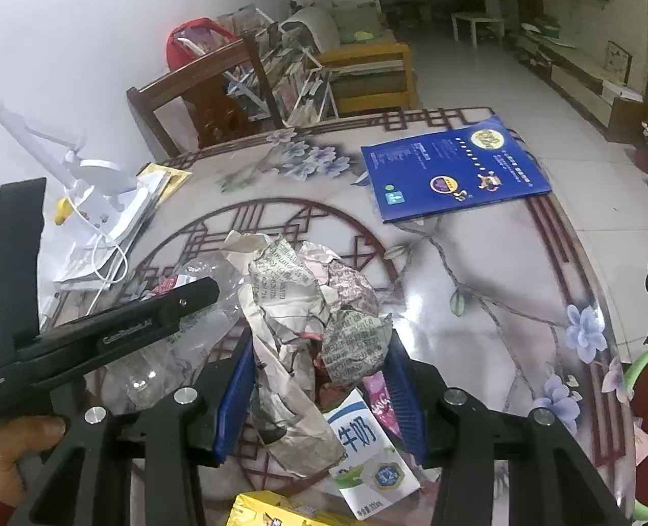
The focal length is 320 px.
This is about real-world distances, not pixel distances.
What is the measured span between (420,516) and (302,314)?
216mm

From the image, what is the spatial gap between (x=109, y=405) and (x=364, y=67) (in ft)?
6.634

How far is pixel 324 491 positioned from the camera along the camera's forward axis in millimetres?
215

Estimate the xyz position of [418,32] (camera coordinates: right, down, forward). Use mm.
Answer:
(1434, -3441, 3626)

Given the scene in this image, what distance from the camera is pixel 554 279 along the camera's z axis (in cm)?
27.9

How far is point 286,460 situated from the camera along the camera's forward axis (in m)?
0.100

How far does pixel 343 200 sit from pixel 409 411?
0.378 m

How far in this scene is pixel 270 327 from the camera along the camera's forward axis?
4.39 inches

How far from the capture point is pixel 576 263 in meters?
0.280

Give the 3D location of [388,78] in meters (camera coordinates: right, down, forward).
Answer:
(0.411, -1.152, 1.699)

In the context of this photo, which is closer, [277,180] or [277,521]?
[277,521]

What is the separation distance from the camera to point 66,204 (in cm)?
45.0

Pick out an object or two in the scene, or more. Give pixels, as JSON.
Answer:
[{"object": "pink wrapper", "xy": [382, 401]}]

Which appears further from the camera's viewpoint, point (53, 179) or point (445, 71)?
point (445, 71)

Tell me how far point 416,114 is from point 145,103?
0.713 metres

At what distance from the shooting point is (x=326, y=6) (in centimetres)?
246.8

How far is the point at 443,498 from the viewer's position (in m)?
0.047

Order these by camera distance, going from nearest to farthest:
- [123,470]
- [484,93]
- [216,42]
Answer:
1. [123,470]
2. [216,42]
3. [484,93]
